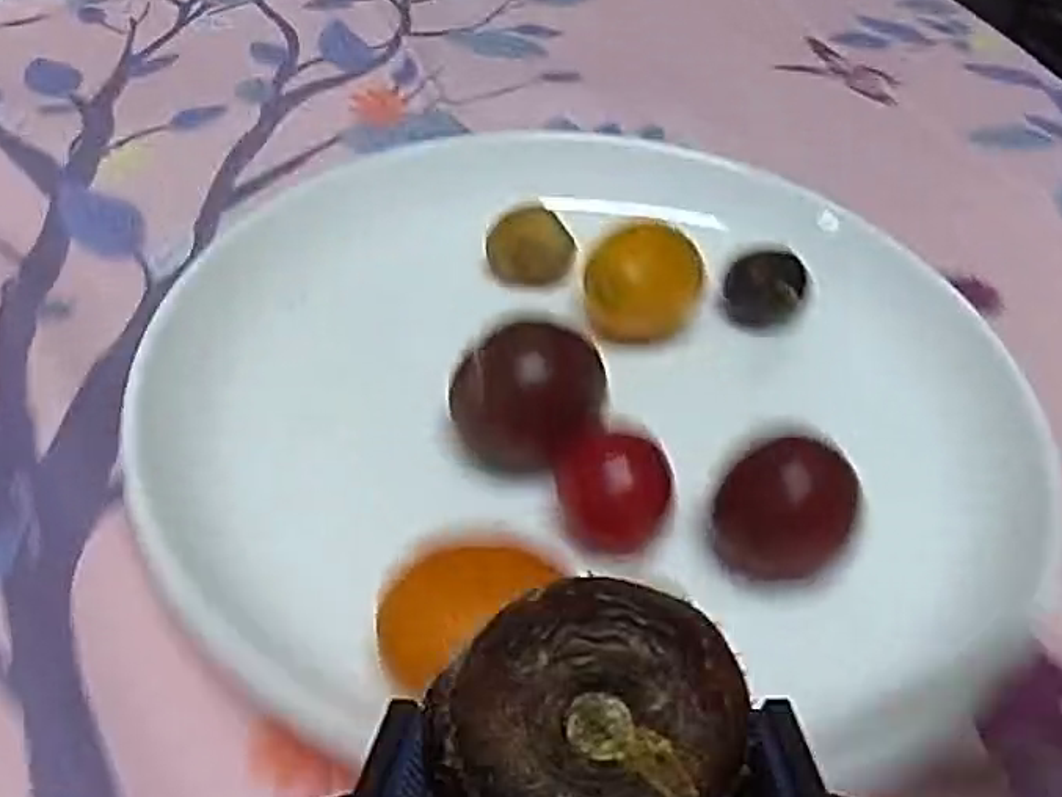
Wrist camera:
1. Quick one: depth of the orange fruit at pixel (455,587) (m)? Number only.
0.191
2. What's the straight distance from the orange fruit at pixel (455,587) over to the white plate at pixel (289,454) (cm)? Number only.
8.9
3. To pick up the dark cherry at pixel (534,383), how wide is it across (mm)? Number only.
41
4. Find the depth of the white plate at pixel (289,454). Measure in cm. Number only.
25.4
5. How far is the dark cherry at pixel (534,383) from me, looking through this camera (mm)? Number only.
239
